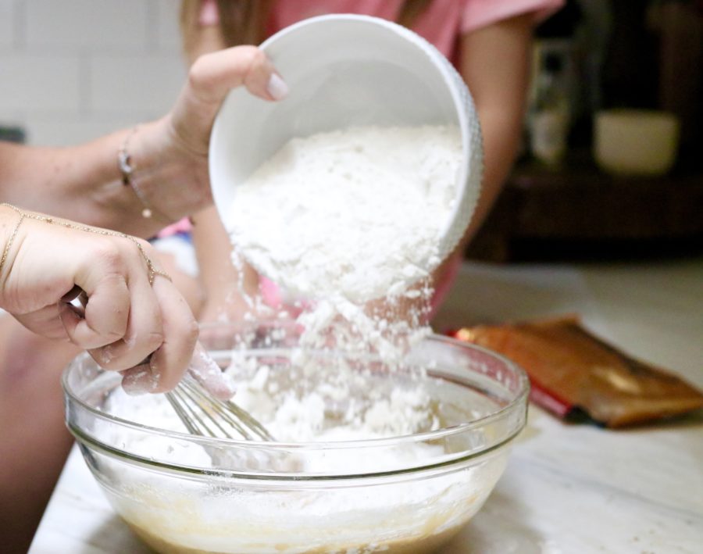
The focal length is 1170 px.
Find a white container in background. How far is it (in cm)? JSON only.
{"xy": [636, 141], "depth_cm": 138.8}
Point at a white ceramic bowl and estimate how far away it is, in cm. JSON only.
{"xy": [345, 98], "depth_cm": 67.7}
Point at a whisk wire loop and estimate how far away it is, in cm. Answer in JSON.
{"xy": [213, 414], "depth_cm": 60.1}
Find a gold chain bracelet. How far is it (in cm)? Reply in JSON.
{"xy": [130, 176], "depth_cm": 77.4}
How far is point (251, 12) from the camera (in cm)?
95.8
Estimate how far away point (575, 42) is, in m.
1.562
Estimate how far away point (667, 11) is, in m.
1.468
